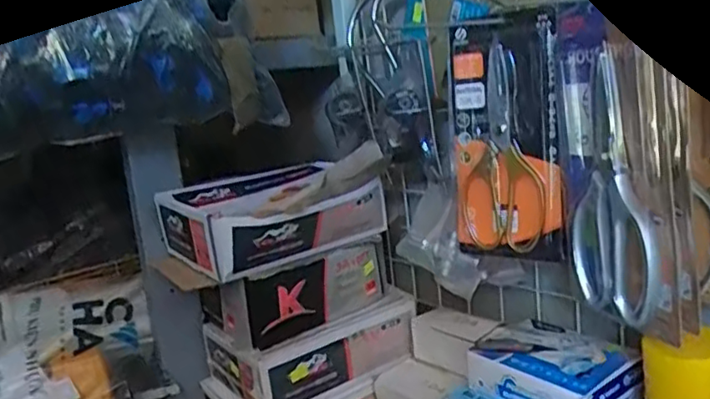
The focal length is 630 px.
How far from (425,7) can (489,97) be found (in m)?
0.19

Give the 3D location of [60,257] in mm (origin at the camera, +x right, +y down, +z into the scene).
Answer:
(-479, 94, 1028)

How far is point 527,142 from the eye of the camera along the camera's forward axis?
1.968ft

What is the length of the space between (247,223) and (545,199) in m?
0.29

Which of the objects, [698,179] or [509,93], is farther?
[509,93]

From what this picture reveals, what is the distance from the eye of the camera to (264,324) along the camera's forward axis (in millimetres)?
688

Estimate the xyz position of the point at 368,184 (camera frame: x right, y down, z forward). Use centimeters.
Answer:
(1.6, -1.8, 72.2)

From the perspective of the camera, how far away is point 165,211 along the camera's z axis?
29.18 inches

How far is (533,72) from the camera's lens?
1.935 ft

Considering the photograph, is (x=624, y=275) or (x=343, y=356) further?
(x=343, y=356)

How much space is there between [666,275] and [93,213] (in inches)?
34.32

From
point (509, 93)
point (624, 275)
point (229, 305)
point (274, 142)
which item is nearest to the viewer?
point (624, 275)

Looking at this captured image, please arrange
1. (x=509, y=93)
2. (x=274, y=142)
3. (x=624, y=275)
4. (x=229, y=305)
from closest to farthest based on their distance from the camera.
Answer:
1. (x=624, y=275)
2. (x=509, y=93)
3. (x=229, y=305)
4. (x=274, y=142)

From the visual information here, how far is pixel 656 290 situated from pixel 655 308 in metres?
0.01

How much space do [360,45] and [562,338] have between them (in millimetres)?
475

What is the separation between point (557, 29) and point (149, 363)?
2.013 feet

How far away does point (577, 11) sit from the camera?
0.53 metres

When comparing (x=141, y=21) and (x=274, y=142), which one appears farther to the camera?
(x=274, y=142)

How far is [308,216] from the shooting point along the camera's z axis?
2.223 feet

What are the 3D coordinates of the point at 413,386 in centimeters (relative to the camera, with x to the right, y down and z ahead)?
(7.1, 22.6, 76.0)

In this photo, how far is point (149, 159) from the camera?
0.72m

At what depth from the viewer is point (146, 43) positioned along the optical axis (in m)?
0.66

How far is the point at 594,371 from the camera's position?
0.57 m
